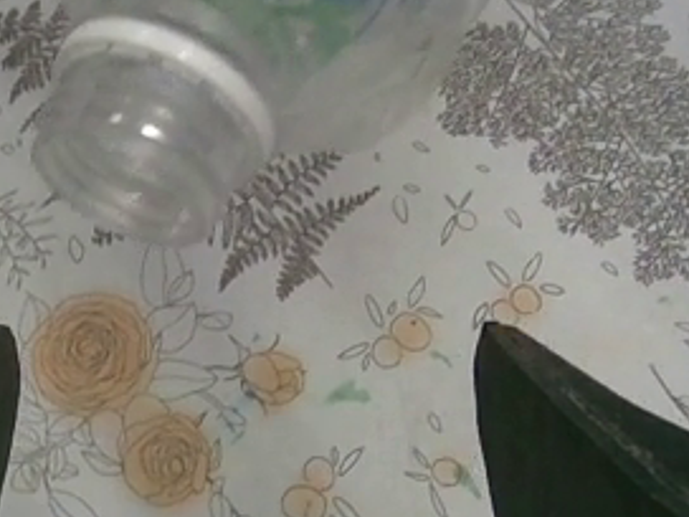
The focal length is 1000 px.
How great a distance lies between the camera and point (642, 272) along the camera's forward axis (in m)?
0.316

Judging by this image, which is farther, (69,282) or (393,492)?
(69,282)

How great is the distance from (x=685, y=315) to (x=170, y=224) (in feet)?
0.721

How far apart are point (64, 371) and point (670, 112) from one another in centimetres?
21.3

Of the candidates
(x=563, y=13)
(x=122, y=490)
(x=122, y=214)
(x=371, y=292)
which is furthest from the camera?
(x=563, y=13)

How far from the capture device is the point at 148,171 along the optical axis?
0.125 meters

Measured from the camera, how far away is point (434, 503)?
289 millimetres

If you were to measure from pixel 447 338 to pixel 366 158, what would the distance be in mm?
66

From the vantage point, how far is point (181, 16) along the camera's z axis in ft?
0.421

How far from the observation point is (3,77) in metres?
0.342

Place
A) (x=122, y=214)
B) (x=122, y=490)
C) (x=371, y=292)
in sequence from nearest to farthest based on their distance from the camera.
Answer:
(x=122, y=214) < (x=122, y=490) < (x=371, y=292)

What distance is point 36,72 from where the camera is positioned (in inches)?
13.49

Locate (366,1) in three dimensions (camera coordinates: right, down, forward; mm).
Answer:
(3, -34, 132)

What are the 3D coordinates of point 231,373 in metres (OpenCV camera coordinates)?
(-0.035, 0.035, 0.302)

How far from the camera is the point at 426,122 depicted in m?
0.335

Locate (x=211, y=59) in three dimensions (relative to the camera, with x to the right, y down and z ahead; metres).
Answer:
(-0.017, -0.025, 0.125)

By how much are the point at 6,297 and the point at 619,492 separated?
255 mm

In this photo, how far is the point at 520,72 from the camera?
0.343m

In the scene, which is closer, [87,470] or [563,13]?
[87,470]

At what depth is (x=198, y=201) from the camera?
0.130 metres

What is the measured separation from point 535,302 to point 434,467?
0.060 metres
